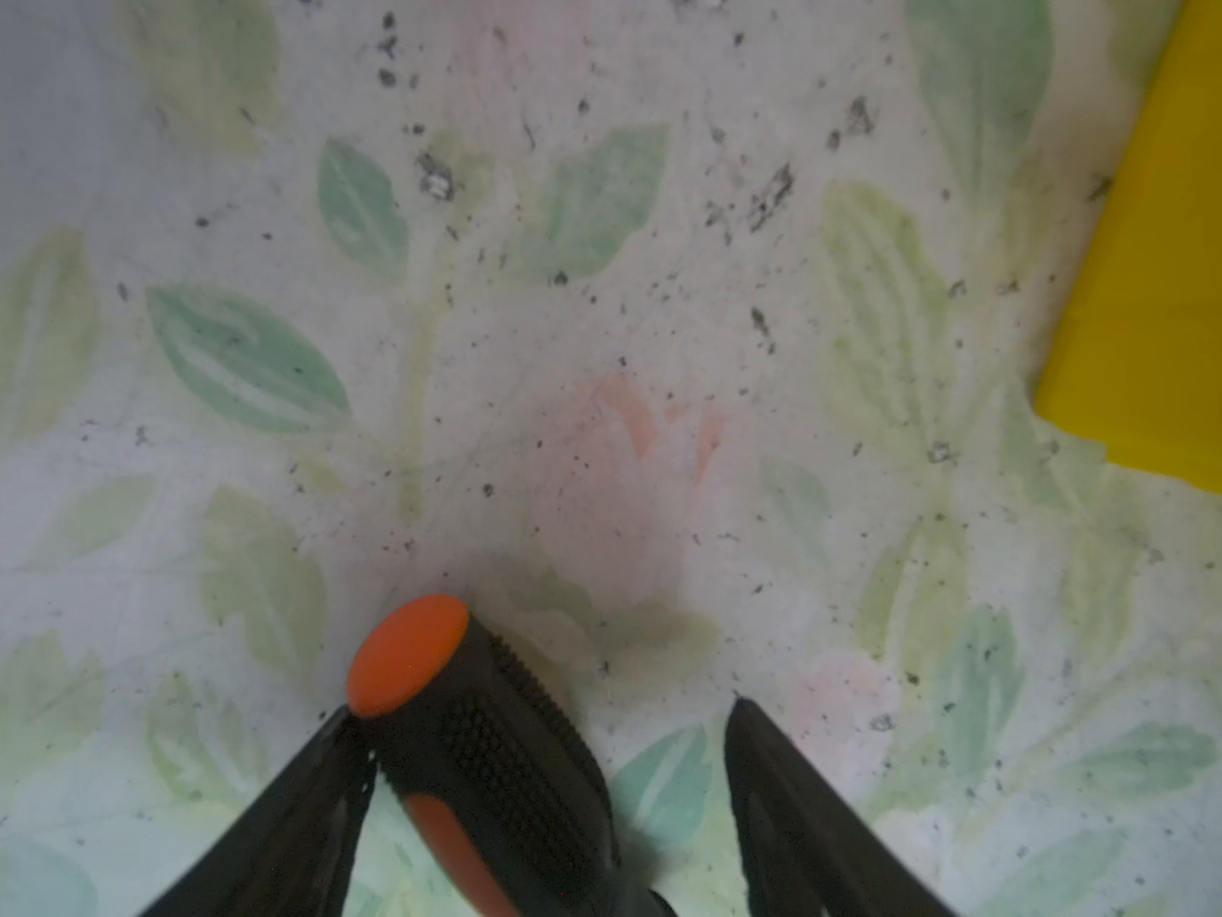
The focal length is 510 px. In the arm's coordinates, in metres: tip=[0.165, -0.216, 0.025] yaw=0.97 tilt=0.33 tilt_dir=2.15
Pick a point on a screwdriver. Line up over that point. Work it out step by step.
Screwdriver: at (489, 766)
Where the gripper would land: (549, 741)
Gap right in the image ≈ -0.011 m
Gap up in the image ≈ 0.005 m, ignoring height (the point only appears below the landing spot because of the viewpoint)
Image right, in the arm's axes = (cos(yaw), sin(yaw)) = (cos(0.97), sin(0.97)) = (0.565, 0.825)
Image up, in the arm's axes = (-sin(yaw), cos(yaw)) = (-0.825, 0.565)
Move = gap right × image right + gap up × image up = -0.011 × (0.565, 0.825) + 0.005 × (-0.825, 0.565) = (-0.010, -0.006) m
New position = tip + move = (0.165, -0.216) + (-0.010, -0.006) = (0.155, -0.222) m
Distance to move = √((-0.010)² + (-0.006)²) = 0.012 m
Already lined up (within 0.02 m)? 0.012 < 0.02, so yes
